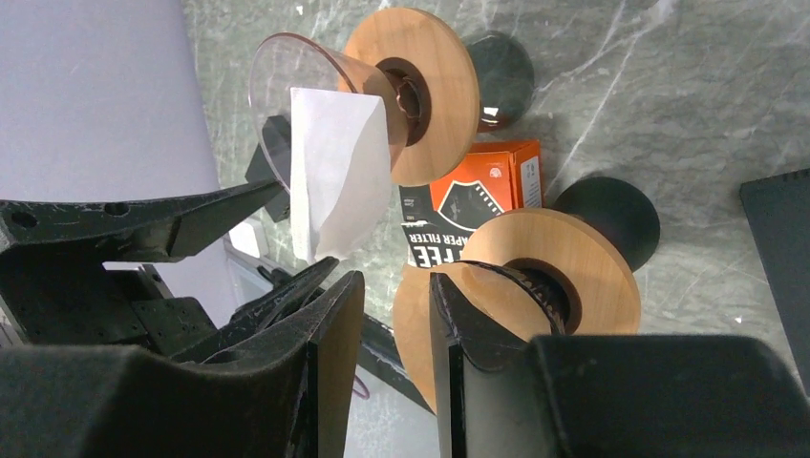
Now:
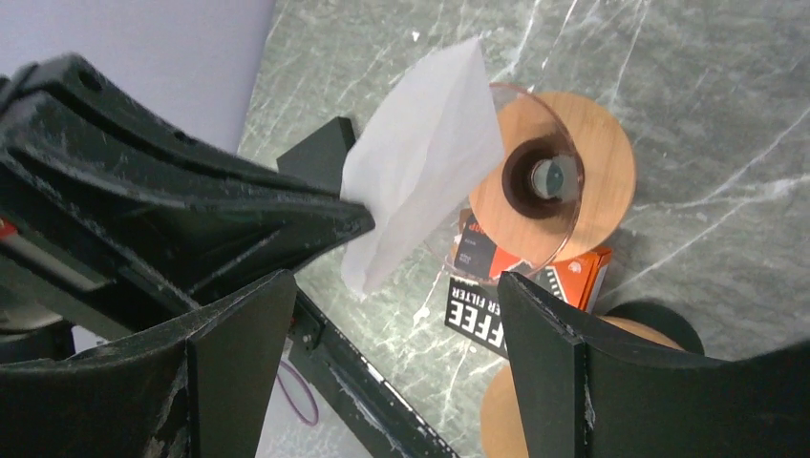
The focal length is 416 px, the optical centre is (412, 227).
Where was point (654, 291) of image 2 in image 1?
[590, 165]
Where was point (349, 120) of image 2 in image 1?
[281, 116]
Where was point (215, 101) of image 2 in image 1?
[178, 146]
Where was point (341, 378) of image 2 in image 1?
[374, 349]
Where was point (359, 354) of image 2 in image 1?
[379, 323]
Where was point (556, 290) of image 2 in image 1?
[489, 202]
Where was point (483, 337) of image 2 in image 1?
hidden
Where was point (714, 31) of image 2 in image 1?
out of view
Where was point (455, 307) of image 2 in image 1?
[419, 252]
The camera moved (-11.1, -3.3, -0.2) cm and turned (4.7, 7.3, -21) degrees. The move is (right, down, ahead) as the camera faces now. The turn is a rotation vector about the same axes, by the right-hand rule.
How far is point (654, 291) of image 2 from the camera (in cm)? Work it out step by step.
In image 1: (590, 165)
Lens distortion: small
Corrected for the turn = (590, 165) rotated by (-4.7, -7.3, 21) degrees = (535, 256)
Disparity in x = 535 − 654 = -119 px
Pixels from centre = 535 − 412 = 123 px
Depth = (focal length × move right − pixels from centre × move ahead) ÷ disparity = (416 × (-11.1) − 123 × (-0.2)) ÷ (-119) = (-4617.6 − (-24.6)) ÷ (-119) = -4593 ÷ (-119) = 38.6 cm
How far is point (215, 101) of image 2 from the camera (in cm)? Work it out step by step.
In image 1: (178, 146)
Lens distortion: small
Corrected for the turn = (178, 146) rotated by (-4.7, -7.3, 21) degrees = (152, 83)
Disparity in x = 152 − 215 = -63 px
Pixels from centre = 152 − 412 = -260 px
Depth = (focal length × move right − pixels from centre × move ahead) ÷ disparity = (416 × (-11.1) − (-260) × (-0.2)) ÷ (-63) = (-4617.6 − 52) ÷ (-63) = -4669.6 ÷ (-63) = 74.1 cm
